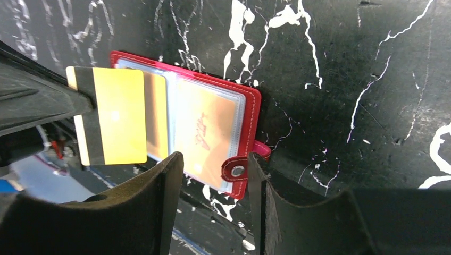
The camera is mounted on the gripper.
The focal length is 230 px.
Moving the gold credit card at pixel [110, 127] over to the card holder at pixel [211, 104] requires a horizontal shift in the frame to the right.
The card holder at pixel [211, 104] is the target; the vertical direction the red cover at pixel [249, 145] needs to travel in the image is up.
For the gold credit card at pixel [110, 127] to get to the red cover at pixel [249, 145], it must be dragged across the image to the right.
